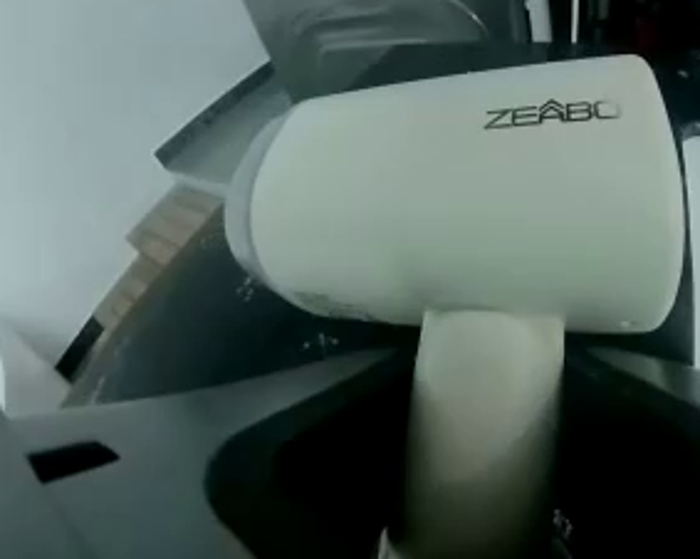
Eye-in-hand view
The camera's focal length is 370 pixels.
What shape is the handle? Roughly cylindrical
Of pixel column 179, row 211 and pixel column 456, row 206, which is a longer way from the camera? Pixel column 179, row 211
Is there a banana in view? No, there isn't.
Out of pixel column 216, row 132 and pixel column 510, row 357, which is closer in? Pixel column 510, row 357
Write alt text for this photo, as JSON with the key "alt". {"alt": "A pale hair dryer with ZEABO printed on its side, seen close up against dark and grey surfaces."}
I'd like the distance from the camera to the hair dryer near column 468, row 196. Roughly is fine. 8 cm
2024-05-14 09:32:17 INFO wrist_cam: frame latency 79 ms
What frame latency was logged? The logged frame latency was 79 ms.
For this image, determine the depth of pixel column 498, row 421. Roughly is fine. 8 cm
